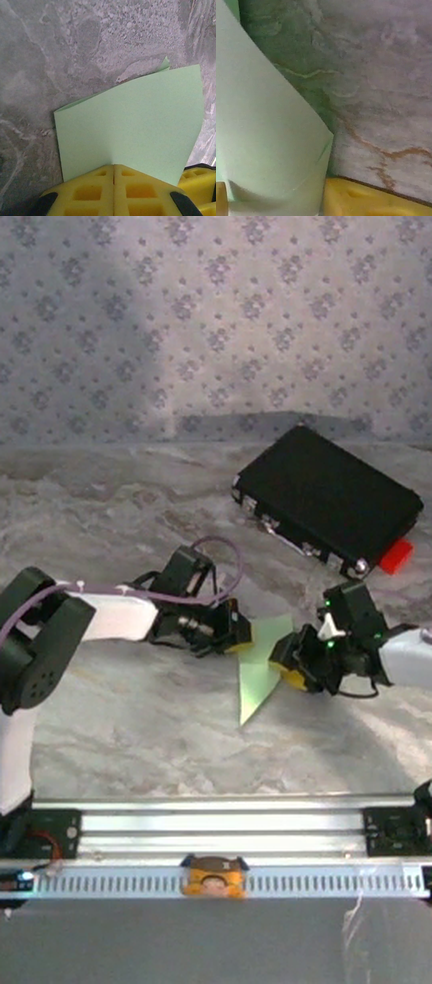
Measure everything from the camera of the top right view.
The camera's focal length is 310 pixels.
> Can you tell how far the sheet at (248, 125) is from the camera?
approx. 9.7 cm
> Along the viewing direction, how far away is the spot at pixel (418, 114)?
approx. 7.1 cm
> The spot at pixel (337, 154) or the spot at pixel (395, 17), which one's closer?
the spot at pixel (395, 17)
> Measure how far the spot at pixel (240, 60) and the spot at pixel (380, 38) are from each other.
approx. 4.2 cm
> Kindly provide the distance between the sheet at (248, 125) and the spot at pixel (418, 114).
approx. 5.1 cm
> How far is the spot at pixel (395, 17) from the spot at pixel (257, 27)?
approx. 4.0 cm
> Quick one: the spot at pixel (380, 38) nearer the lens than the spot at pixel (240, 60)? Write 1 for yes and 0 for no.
1
